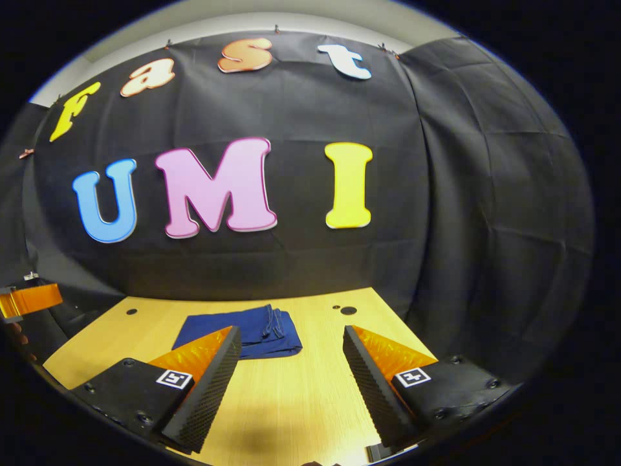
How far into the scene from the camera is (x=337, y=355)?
0.43 m

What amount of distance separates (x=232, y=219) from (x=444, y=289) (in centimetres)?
85.7

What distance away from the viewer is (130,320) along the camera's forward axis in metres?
0.46

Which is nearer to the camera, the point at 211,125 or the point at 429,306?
the point at 211,125

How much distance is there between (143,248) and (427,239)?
1.11 meters

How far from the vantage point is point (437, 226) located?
72.4 cm

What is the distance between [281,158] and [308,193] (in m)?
0.15

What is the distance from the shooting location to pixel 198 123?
49.7 centimetres

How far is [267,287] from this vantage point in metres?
0.70

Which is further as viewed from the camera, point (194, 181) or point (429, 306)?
point (429, 306)

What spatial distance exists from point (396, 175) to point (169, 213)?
2.610 feet

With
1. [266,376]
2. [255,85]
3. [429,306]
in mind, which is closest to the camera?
[266,376]

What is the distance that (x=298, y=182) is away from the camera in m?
0.61

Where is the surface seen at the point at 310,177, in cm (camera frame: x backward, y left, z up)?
(-61.9, -0.2, 19.6)

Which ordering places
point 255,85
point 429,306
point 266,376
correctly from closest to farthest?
point 266,376 < point 255,85 < point 429,306

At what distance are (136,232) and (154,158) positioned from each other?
30.3cm

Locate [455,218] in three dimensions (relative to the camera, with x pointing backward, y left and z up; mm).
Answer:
(-650, -556, 66)

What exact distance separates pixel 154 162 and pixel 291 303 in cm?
73.5

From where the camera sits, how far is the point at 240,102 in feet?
1.67

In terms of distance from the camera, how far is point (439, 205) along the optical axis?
2.309ft

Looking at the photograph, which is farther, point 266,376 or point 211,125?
point 211,125

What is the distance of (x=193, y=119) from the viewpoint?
0.49 m

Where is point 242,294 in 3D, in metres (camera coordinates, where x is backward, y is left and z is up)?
(-0.695, 0.242, -0.254)
